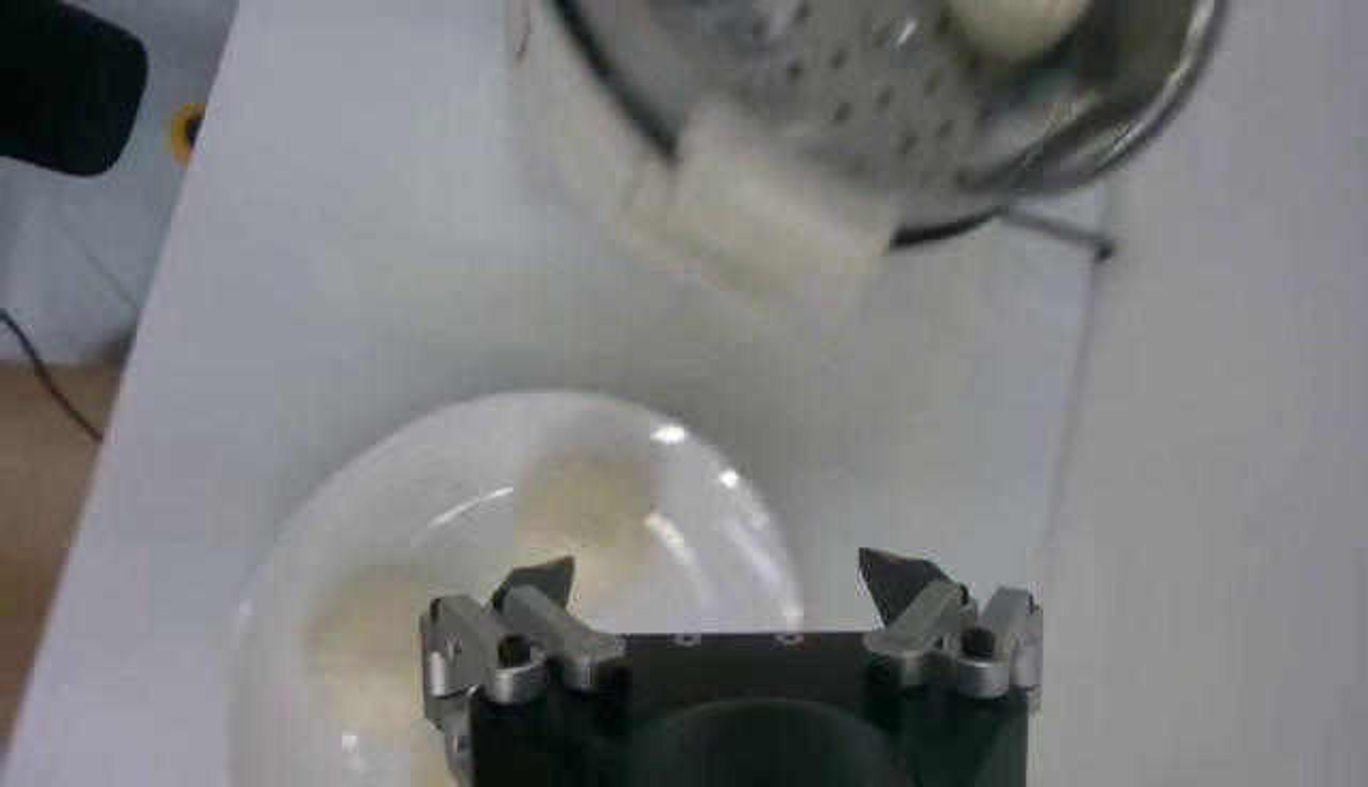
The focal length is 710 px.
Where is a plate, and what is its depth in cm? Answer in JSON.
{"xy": [302, 557], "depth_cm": 34.6}
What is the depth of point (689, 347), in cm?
43.1
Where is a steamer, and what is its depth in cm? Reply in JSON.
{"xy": [856, 107], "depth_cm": 31.4}
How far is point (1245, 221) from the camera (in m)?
0.442
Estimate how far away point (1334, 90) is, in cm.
41.7
